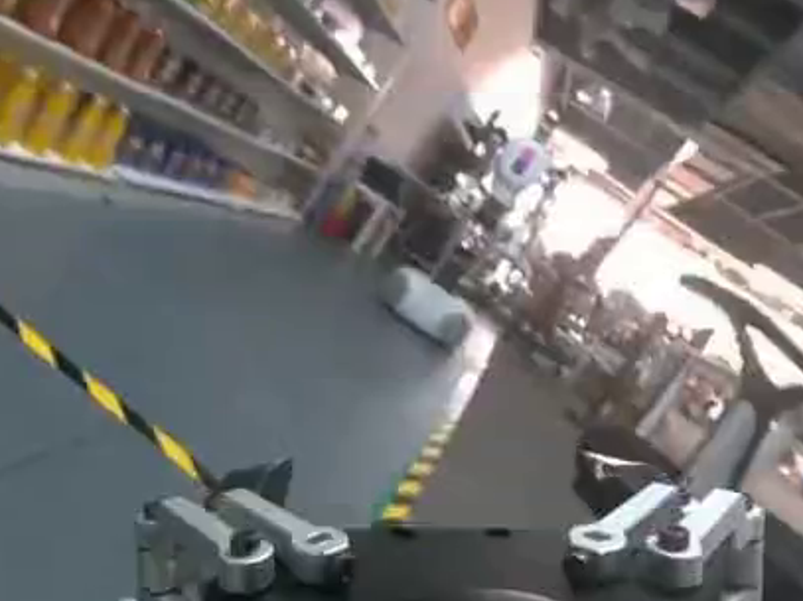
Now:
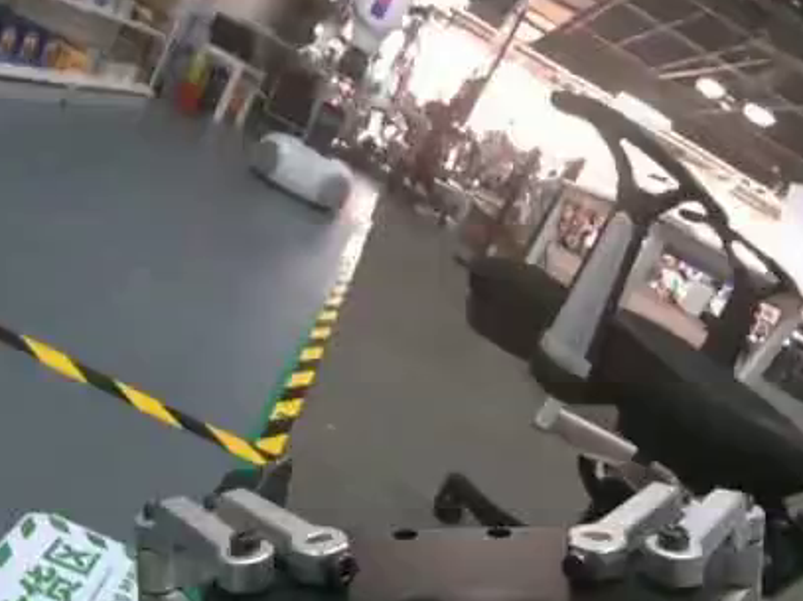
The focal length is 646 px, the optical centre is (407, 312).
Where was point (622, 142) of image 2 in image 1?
[747, 327]
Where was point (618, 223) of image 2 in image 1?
[741, 408]
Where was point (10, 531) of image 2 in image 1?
out of view
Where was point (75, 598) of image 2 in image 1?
out of view
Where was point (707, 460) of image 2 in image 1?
out of view
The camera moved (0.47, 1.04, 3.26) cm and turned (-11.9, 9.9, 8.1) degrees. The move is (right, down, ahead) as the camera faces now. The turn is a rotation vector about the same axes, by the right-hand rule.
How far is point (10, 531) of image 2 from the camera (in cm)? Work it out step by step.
In image 1: out of view, so can't triangulate
Depth by eye ≈ 75.5 cm
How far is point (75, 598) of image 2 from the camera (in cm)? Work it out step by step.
In image 1: out of view, so can't triangulate
Depth by eye ≈ 72.2 cm
